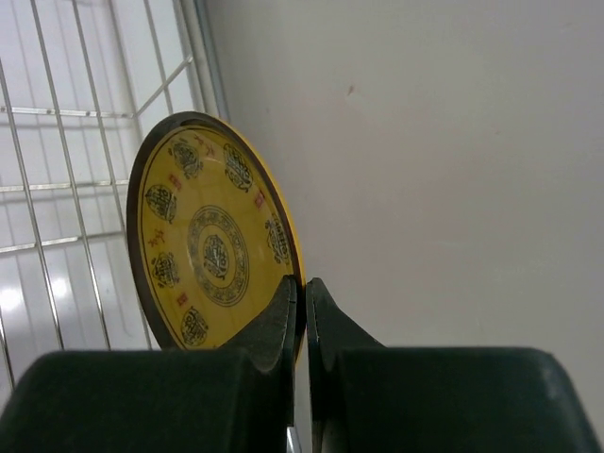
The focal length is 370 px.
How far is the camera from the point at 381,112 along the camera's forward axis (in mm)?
297

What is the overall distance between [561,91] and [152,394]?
10.15 inches

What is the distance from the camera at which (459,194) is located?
0.26 metres

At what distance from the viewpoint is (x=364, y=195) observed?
0.32 m

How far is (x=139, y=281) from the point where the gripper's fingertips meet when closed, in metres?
0.11

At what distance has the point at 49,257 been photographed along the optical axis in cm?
26.1

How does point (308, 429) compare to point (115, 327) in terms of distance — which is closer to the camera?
point (115, 327)

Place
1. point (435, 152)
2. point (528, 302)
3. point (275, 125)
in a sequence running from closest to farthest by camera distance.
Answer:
point (528, 302)
point (435, 152)
point (275, 125)

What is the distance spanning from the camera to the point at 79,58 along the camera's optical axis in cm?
30.1

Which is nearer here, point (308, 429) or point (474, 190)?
point (474, 190)

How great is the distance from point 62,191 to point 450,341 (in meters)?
0.31

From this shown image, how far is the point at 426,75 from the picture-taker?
267 mm

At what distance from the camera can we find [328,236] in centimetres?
35.9

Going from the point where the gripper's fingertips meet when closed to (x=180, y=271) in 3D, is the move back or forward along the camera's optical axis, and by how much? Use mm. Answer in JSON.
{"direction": "forward", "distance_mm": 55}

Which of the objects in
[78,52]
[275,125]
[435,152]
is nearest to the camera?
[435,152]

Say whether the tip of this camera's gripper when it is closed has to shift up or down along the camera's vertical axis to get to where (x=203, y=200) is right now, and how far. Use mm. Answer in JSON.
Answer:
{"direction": "up", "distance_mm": 37}

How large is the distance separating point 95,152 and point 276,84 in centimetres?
18.2

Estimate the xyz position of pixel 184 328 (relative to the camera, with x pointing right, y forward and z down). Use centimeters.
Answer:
(-6.7, 19.9, 5.3)

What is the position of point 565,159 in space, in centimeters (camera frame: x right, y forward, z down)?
(15.0, 21.4, -4.2)

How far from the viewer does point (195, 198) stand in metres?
0.19

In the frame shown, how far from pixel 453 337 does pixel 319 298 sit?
0.20 m

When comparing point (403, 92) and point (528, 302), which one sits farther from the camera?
point (403, 92)

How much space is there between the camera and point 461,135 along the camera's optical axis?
0.837ft

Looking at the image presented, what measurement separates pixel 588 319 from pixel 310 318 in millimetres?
206

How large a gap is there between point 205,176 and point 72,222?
0.514 ft

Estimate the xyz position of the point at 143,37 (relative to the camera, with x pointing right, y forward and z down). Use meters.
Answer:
(-0.154, 0.344, -0.181)

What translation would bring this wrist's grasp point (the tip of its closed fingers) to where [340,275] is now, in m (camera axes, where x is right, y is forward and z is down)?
(0.033, 0.206, 0.020)
